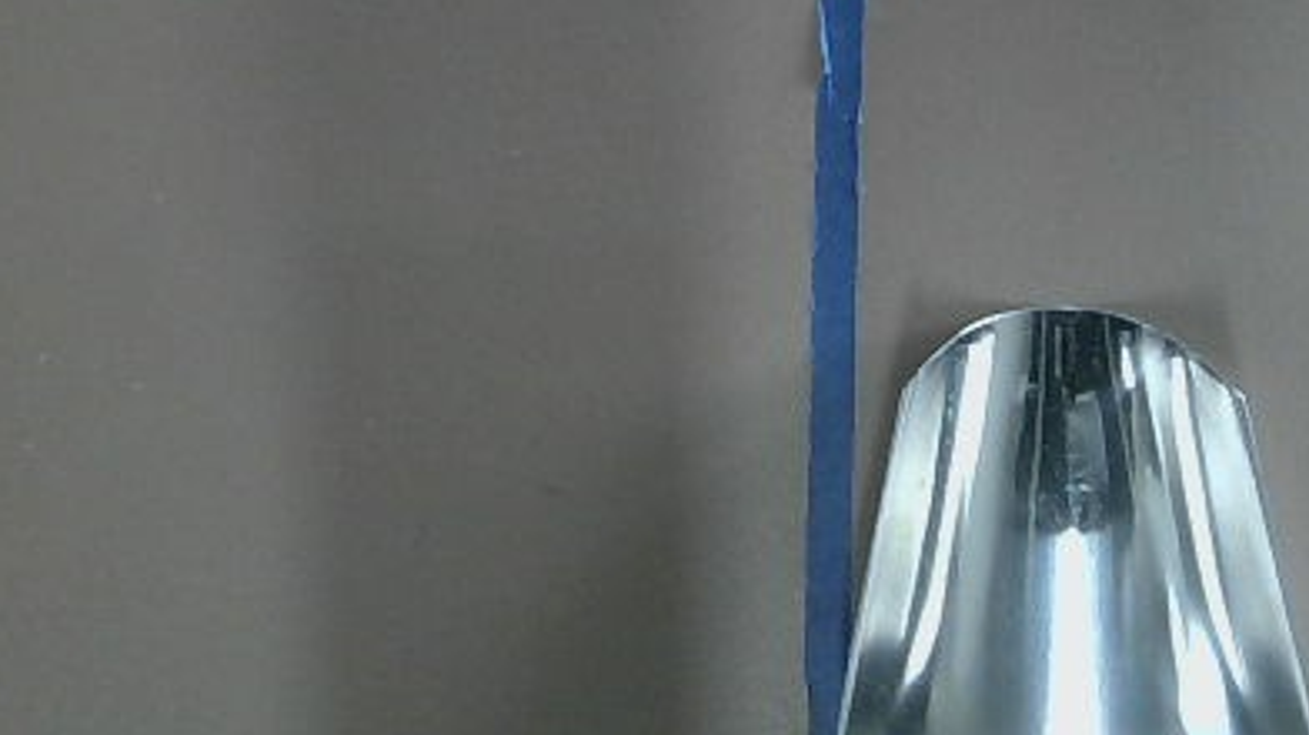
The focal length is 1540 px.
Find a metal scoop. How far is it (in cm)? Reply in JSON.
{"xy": [1073, 669], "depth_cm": 31.4}
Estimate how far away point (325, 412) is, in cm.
34.8
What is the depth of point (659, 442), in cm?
34.4
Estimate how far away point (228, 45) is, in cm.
34.5
